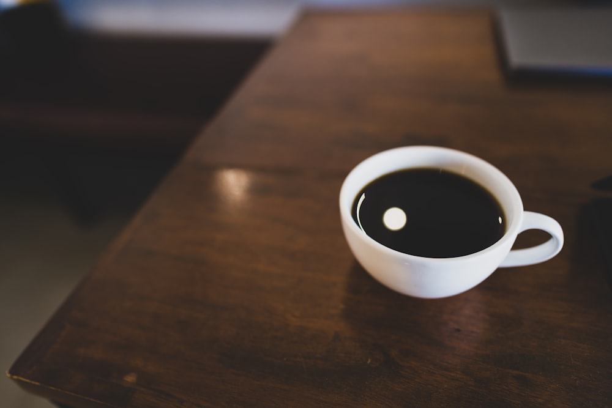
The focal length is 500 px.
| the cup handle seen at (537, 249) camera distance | 27 cm |
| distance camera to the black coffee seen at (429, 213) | 28 cm |
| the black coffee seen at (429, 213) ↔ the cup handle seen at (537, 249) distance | 6 cm |
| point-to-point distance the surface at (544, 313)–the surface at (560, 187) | 11 cm |
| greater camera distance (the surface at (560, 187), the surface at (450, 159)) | the surface at (560, 187) |
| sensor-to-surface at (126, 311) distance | 30 cm |
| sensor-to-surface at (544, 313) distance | 28 cm |
